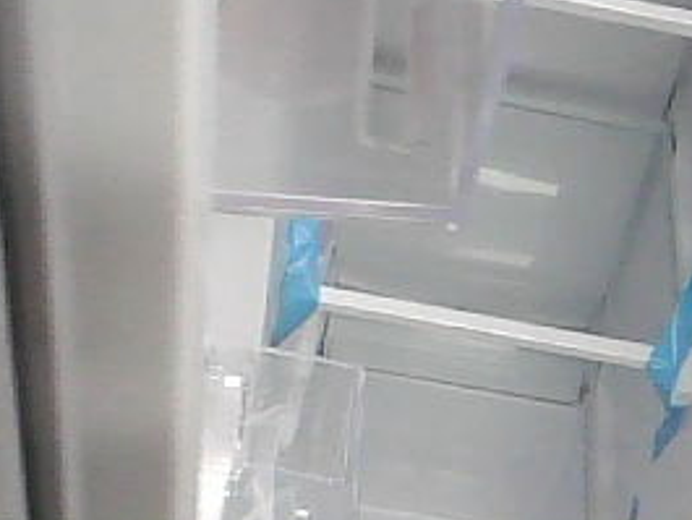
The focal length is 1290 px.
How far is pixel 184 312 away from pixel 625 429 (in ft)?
3.10

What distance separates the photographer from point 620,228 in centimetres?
122.7

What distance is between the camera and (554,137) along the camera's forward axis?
1180mm

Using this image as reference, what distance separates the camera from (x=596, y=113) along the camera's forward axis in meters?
1.16

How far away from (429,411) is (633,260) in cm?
26.2

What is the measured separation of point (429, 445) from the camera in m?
1.30

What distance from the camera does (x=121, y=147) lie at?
0.18 metres

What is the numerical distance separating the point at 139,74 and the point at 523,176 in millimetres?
1060

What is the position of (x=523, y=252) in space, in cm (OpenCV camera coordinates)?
(17.5, -0.8, 126.4)

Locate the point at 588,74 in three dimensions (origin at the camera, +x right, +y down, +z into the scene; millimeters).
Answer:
(216, -166, 1140)

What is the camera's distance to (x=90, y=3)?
16.4cm

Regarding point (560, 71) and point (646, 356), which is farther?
point (560, 71)

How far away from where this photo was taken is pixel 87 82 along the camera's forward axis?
0.17 metres

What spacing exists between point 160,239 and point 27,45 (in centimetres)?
3.3

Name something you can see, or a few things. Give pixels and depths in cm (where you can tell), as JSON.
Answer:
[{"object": "fridge", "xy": [664, 241], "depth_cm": 103.2}, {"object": "clear door bin", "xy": [374, 56]}]

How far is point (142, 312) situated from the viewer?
0.19 metres
